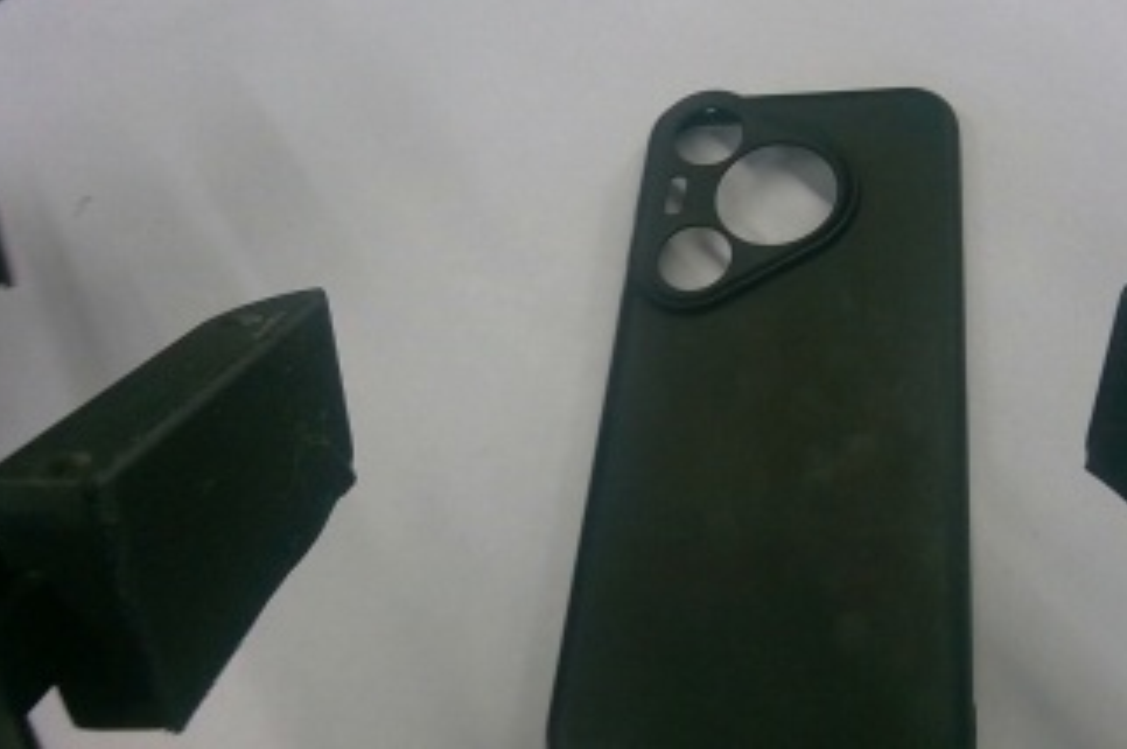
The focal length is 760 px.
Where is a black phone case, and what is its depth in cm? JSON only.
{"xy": [771, 607], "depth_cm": 14.4}
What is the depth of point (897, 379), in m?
0.157
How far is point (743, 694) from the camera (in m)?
0.138
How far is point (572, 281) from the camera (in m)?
0.199
